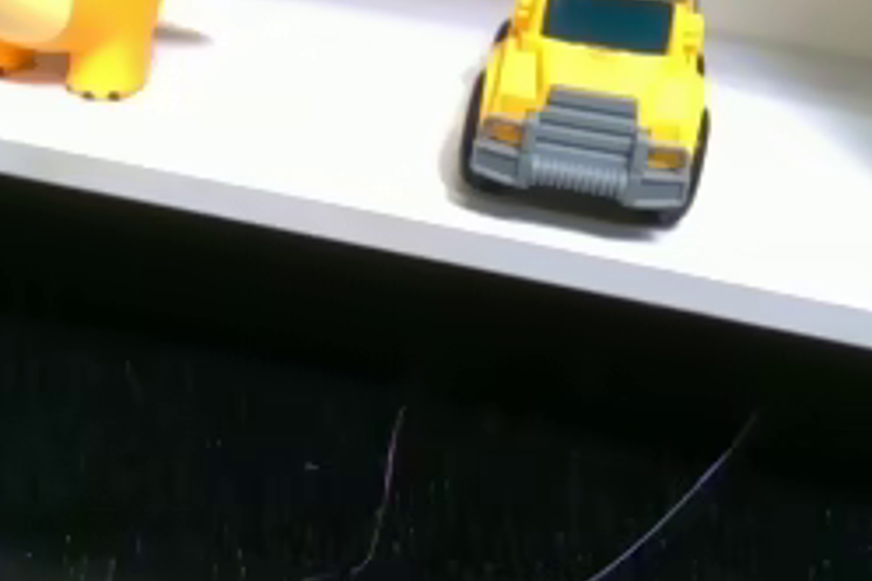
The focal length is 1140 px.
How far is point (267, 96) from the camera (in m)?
0.356
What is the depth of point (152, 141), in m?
0.323
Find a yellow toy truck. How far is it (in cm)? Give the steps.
Location: (590, 120)
Edge pixels: (500, 31), (703, 69)
Span in pixels = sqrt((703 - 500)^2 + (69 - 31)^2) = 207 px
Real span: about 5.3 cm
Depth = focal length * real span / span in pixels = 1140 * 5.3 / 207 = 29.2 cm
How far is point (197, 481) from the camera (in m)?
0.347
